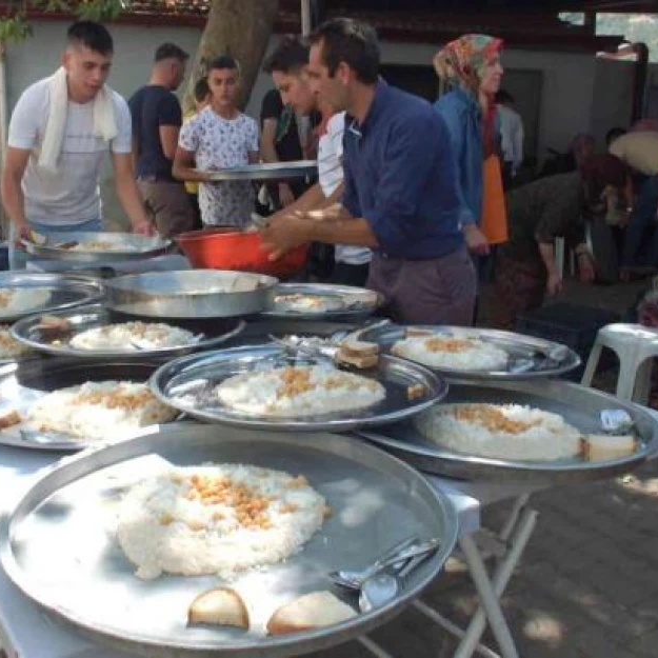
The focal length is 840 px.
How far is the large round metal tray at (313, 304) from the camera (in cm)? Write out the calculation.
Edge pixels: (271, 301), (381, 301)
Real size across the view ≈ 36.0 cm
Size in pixels = 381 - 271 = 110 px
Depth = focal length × real size / size in pixels = 840 × 36.0 / 110 = 274.9 cm
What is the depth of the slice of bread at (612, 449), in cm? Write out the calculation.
Edge pixels: (582, 447), (637, 447)
Real size across the view ≈ 10.4 cm
Size in pixels = 637 - 582 = 55 px
Depth = focal length × real size / size in pixels = 840 × 10.4 / 55 = 158.8 cm
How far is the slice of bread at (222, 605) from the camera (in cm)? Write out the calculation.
Edge pixels: (188, 607), (248, 613)
Real size across the view ≈ 8.3 cm
Size in pixels = √((248 - 188)² + (613 - 607)²) = 60 px
Depth = focal length × real size / size in pixels = 840 × 8.3 / 60 = 116.2 cm
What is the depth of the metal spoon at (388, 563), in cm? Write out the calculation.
Edge pixels: (337, 585), (438, 541)
Real size across the view ≈ 16.5 cm
Size in pixels = √((438 - 337)² + (585 - 541)²) = 110 px
Depth = focal length × real size / size in pixels = 840 × 16.5 / 110 = 126.0 cm
